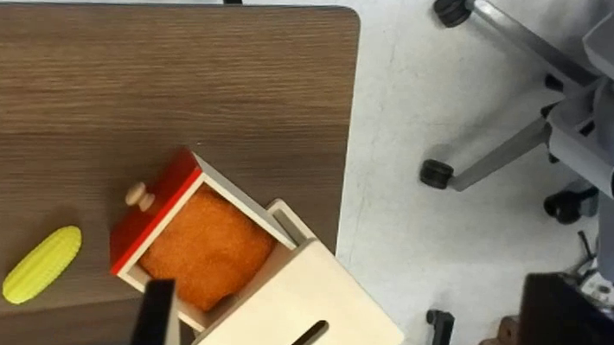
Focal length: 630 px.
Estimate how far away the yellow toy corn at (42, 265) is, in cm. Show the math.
True size ≈ 9.5 cm
Edge pixels: (5, 299), (80, 232)
Apparent size = sqrt((80 - 5)^2 + (299 - 232)^2) = 101 px
Depth = focal length * true size / apparent size = 630 * 9.5 / 101 = 59.3 cm
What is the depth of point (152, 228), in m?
0.51
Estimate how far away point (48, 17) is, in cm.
52.3
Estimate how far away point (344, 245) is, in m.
1.63
